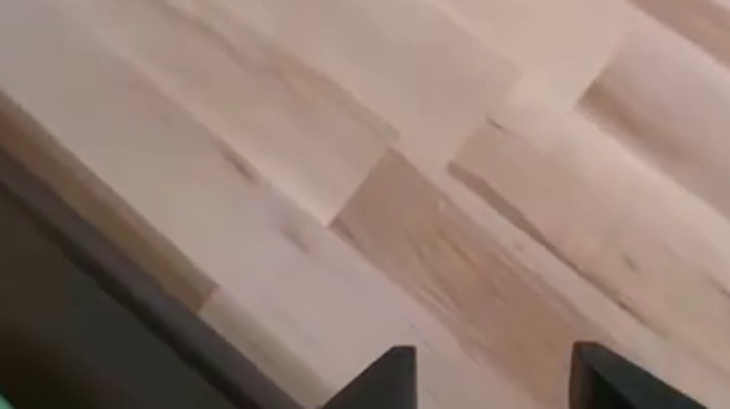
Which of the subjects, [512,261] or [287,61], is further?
[287,61]

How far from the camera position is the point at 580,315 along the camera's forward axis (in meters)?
0.217

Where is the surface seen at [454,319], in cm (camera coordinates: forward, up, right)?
(22.8, -4.1, 3.2)

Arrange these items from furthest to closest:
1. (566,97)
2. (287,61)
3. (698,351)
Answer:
1. (287,61)
2. (566,97)
3. (698,351)

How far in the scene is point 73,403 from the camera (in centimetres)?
25.6

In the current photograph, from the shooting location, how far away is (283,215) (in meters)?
0.252

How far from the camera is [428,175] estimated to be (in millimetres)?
241

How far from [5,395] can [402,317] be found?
0.162 metres

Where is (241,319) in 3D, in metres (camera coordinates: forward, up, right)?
(0.248, -0.044, -0.046)

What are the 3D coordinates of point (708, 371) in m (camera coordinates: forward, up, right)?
(0.204, -0.056, 0.115)

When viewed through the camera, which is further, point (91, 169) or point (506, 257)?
point (91, 169)

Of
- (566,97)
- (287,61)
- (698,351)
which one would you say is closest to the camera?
(698,351)

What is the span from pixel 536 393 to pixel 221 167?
147 millimetres

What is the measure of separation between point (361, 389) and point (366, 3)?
0.203m

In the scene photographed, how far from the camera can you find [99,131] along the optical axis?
279mm

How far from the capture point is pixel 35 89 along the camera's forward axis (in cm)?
29.1

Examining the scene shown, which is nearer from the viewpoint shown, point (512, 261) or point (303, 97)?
point (512, 261)

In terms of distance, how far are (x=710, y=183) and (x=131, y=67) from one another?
0.229 m

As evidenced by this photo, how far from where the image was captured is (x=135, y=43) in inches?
11.13

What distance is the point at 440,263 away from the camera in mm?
233

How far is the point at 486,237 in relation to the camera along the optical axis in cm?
23.1

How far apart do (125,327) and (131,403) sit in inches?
1.14

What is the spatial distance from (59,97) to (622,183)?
229 millimetres
